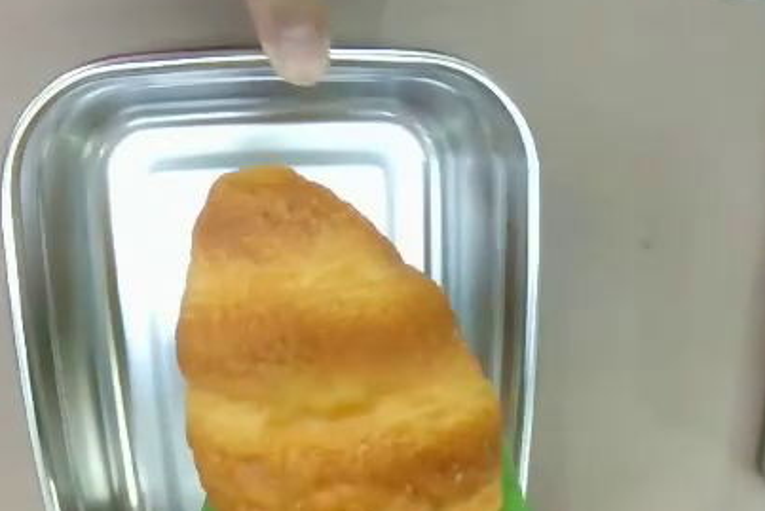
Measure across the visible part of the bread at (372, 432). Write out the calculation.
Actual size ~ 5.1 cm
Opposite edges: (193, 456), (504, 416)
Size in the image = sqrt((504 - 193)**2 + (456 - 416)**2) = 314 px
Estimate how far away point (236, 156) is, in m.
0.199
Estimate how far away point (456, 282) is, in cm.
20.6
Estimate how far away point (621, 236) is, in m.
0.226
